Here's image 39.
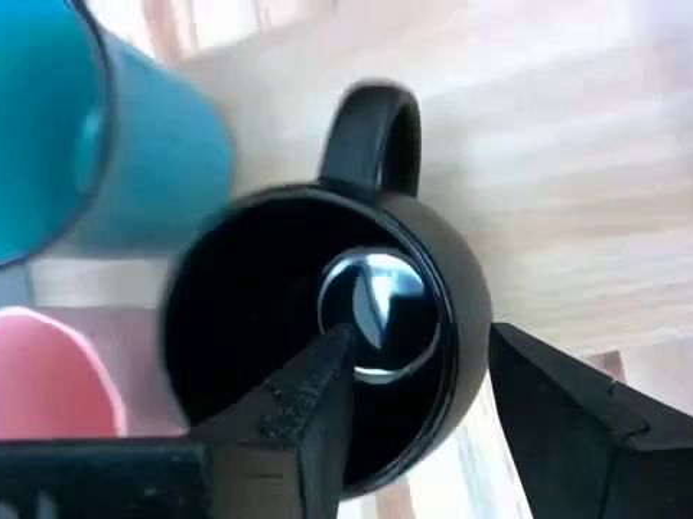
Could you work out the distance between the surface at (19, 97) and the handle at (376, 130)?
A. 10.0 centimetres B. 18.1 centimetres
B
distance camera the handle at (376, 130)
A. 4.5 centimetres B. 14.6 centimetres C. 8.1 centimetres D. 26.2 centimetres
B
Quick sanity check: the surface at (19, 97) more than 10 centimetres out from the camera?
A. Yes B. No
A
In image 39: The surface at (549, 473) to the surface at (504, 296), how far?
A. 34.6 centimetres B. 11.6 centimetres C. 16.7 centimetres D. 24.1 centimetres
C
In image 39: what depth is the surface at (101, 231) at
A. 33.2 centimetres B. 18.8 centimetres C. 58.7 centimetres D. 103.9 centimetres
B
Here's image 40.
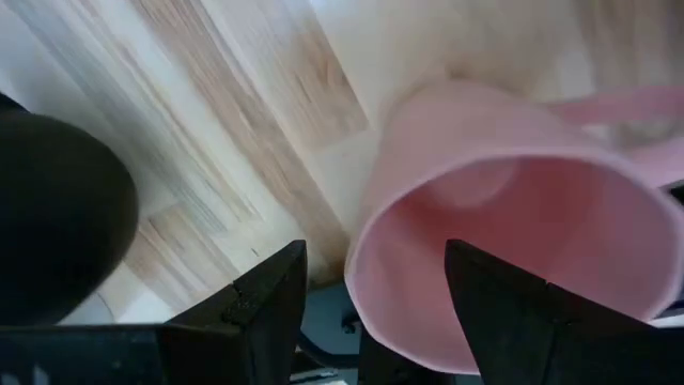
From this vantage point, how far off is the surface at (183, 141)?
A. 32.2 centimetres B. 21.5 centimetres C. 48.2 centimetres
B
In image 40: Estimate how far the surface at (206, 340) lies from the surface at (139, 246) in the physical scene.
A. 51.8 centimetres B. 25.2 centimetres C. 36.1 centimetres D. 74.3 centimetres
B
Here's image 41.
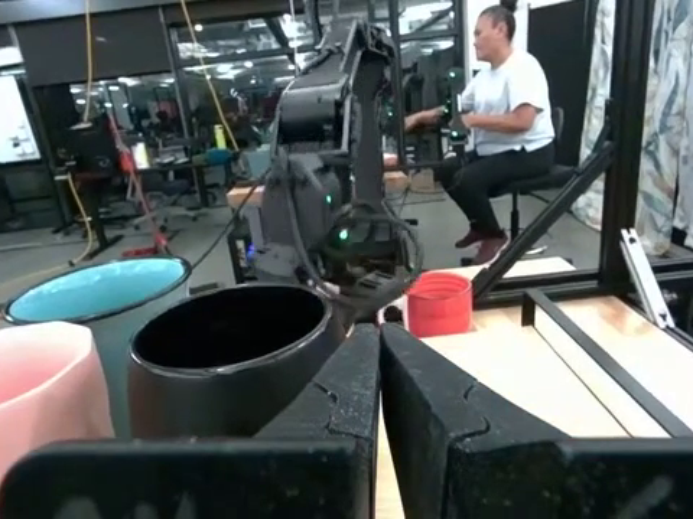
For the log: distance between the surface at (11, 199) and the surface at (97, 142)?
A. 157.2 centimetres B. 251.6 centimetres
A
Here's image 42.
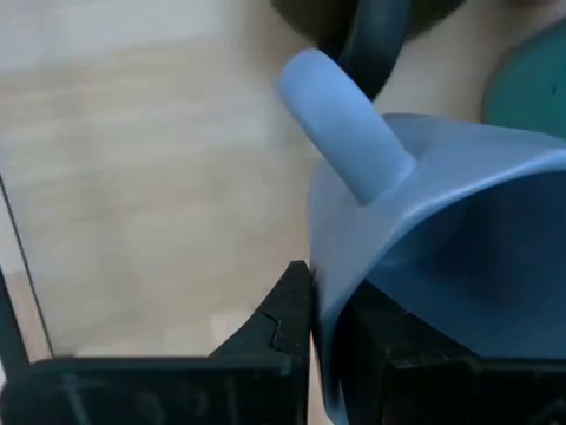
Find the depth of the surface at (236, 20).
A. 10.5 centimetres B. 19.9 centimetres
B
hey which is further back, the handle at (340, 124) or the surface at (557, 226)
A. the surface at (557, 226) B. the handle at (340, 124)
A
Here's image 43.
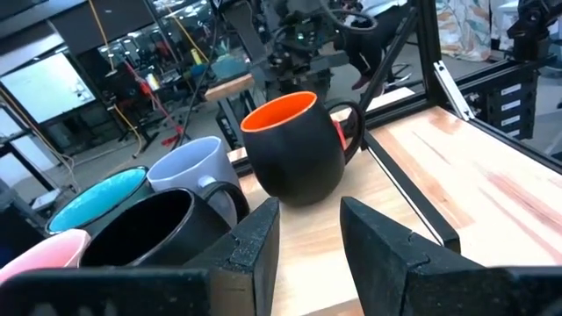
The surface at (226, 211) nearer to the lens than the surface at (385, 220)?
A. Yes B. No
B
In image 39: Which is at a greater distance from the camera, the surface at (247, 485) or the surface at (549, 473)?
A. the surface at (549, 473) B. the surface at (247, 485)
A
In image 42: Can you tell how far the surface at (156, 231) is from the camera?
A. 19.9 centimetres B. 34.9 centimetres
A
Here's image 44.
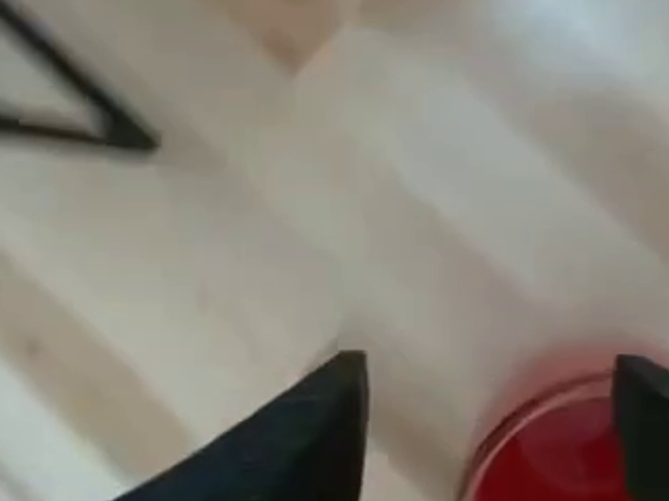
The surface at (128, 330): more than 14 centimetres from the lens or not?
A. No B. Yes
B
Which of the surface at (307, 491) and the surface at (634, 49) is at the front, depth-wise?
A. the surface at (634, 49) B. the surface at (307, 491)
B
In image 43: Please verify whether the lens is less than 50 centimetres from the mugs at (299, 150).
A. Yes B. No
A
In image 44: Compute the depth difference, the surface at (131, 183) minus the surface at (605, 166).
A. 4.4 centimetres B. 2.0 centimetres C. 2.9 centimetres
A
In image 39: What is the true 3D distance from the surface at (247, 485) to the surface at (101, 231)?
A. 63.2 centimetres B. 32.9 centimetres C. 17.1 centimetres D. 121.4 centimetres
C
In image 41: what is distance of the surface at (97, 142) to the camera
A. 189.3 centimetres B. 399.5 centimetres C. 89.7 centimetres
B
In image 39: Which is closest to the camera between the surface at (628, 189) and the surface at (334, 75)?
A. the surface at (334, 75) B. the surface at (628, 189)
B
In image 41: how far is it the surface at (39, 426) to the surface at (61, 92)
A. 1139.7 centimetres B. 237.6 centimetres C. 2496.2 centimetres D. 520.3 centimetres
D
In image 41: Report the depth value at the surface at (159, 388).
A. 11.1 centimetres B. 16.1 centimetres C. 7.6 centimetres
B
